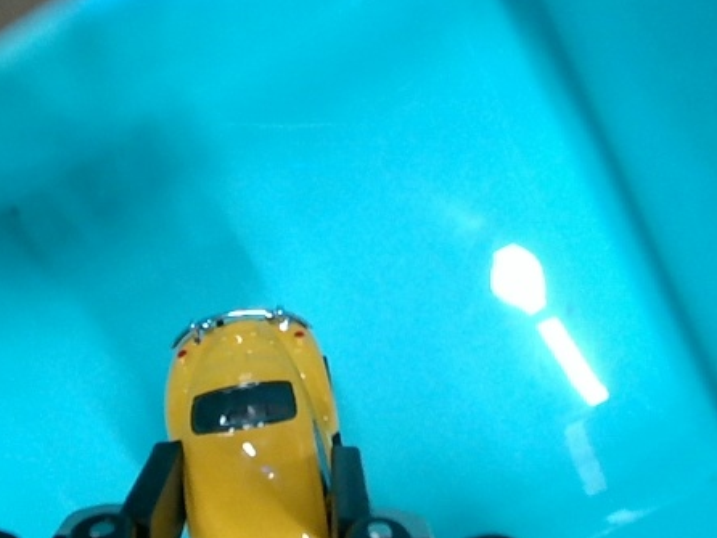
the spot at column 608, row 310 depth from viewpoint (cm) = 23.6
estimated depth of the car (cm) = 14.9
straight-line distance the spot at column 180, row 206 to the bin floor seen at column 426, row 190 (cm) = 8.7
